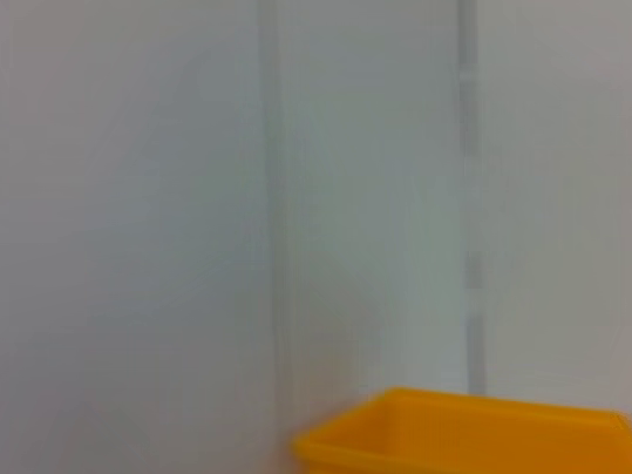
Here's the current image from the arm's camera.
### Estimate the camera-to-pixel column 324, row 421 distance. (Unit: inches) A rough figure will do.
23 inches

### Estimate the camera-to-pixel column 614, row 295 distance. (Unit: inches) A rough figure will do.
31 inches

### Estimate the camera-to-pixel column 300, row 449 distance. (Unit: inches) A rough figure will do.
19 inches

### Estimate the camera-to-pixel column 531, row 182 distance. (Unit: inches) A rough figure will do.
32 inches

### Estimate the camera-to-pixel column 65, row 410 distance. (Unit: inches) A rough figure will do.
14 inches

